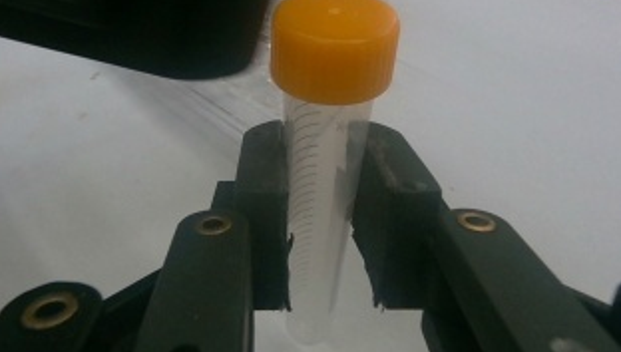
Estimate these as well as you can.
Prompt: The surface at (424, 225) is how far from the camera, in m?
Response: 0.078 m.

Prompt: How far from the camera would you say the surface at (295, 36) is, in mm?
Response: 62 mm.

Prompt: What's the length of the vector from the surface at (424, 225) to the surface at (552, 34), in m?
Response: 0.315 m.

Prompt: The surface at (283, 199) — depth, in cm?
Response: 7.6 cm.

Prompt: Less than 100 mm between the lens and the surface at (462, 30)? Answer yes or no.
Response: No.

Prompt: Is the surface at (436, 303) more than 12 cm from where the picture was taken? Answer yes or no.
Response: No.

